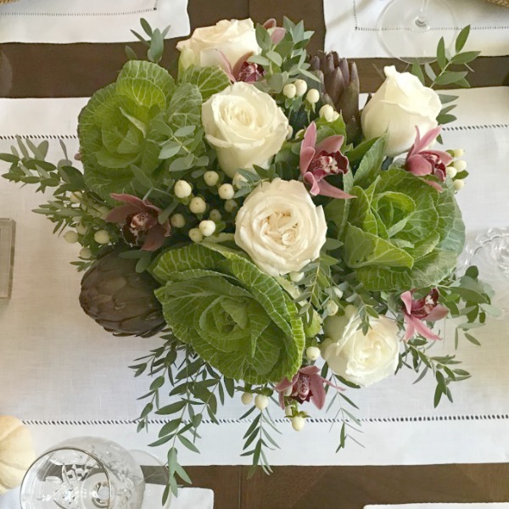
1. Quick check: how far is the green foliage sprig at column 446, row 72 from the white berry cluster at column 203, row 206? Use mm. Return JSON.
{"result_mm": 265}
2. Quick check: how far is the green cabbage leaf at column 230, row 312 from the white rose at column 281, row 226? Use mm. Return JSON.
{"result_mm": 84}
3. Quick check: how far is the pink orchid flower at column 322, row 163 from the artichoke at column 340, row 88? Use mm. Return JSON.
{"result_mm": 145}
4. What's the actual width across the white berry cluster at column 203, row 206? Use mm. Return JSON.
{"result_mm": 51}
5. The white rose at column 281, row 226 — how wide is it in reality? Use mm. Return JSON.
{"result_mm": 70}
